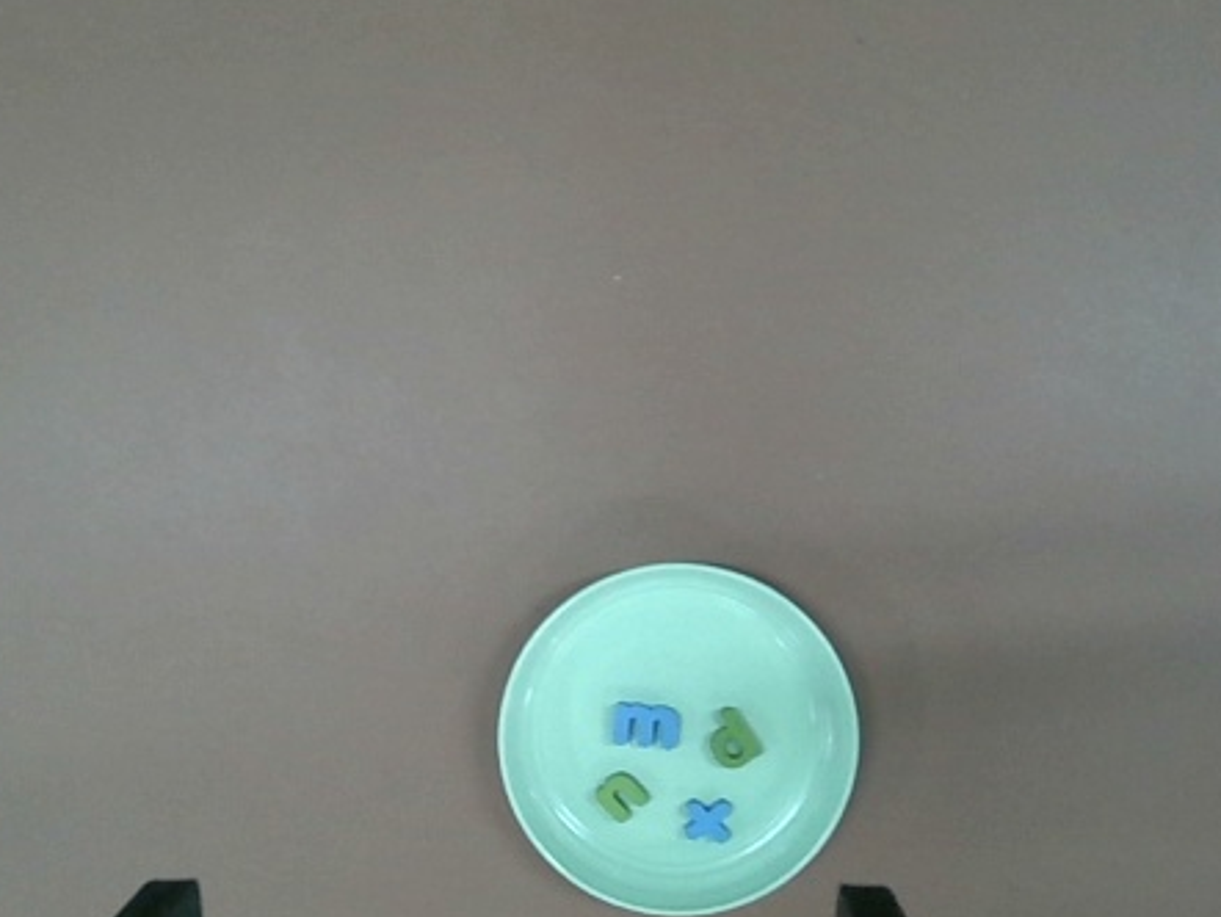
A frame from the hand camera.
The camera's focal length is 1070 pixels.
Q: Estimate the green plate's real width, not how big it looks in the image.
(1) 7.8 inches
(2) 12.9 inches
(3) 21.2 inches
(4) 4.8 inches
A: 1
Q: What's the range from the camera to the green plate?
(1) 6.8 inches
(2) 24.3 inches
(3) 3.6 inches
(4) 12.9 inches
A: 2
